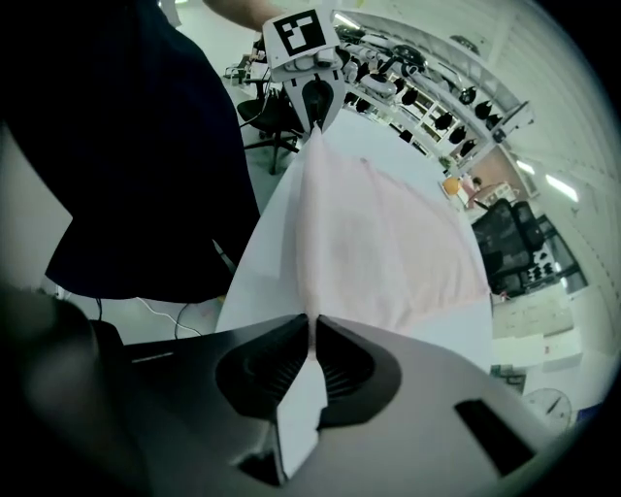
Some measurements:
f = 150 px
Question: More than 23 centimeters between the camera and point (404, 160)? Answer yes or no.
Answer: yes

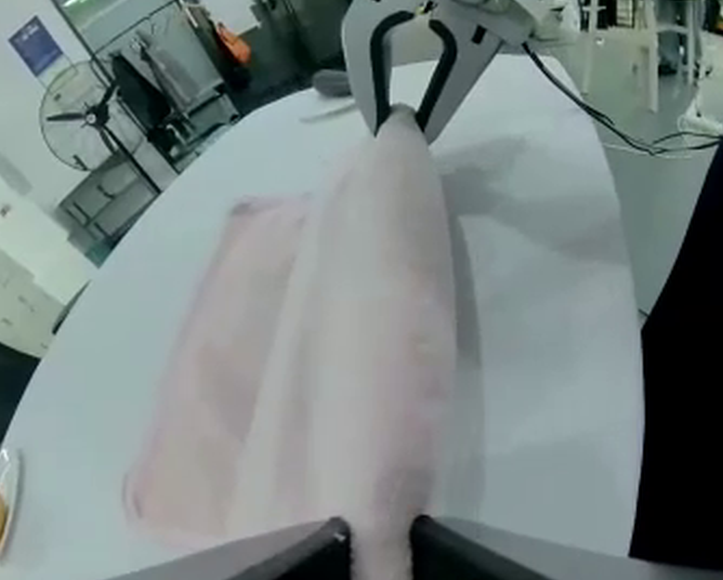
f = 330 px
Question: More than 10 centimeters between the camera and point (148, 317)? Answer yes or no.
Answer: yes

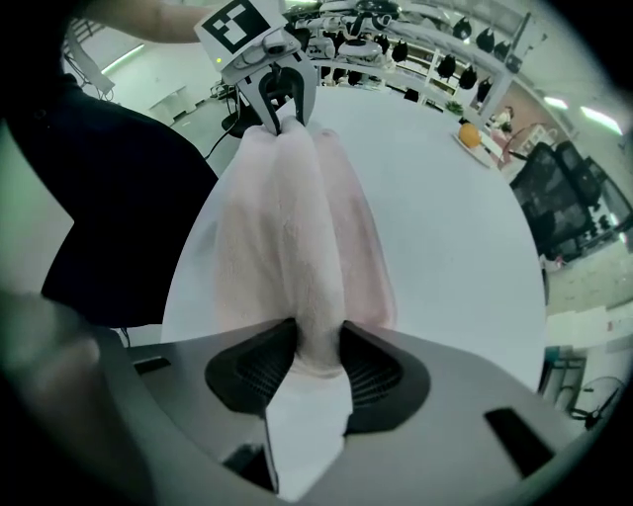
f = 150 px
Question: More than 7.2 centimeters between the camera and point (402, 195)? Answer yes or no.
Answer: yes

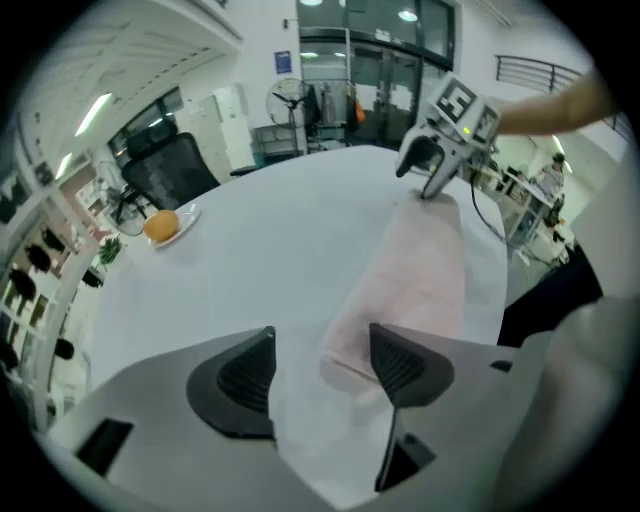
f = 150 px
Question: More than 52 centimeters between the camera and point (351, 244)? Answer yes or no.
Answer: no

